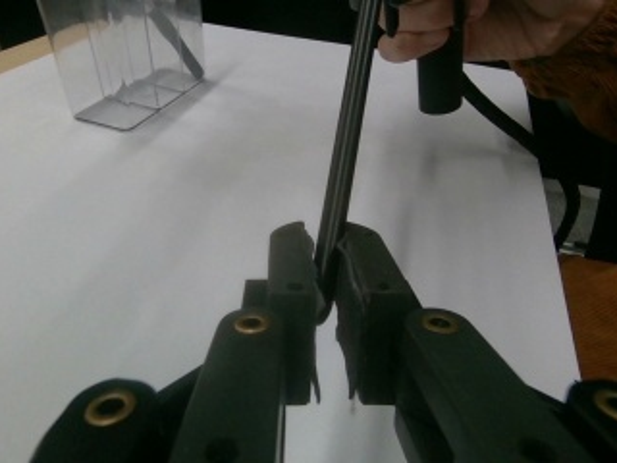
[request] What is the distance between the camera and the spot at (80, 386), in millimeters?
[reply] 170 mm
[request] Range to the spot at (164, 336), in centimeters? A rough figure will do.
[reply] 19 cm
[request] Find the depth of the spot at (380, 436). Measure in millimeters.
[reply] 169 mm
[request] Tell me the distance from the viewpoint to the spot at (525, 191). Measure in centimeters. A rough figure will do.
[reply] 32 cm
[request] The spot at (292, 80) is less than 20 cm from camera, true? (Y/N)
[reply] N
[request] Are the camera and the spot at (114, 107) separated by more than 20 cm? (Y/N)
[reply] Y
